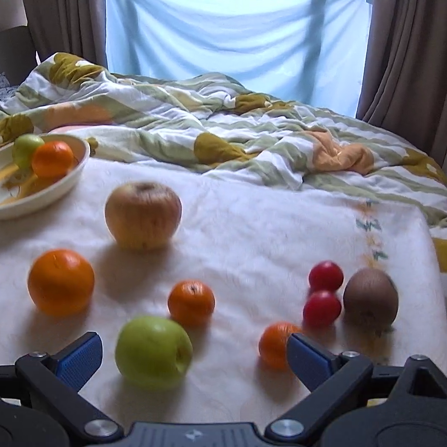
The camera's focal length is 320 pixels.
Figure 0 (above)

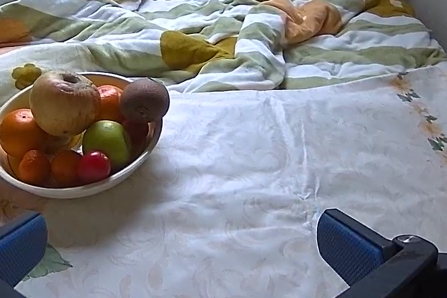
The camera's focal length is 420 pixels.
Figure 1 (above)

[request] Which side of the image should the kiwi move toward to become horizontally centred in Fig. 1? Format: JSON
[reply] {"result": "right"}
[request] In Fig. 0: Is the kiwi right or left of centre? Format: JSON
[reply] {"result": "right"}
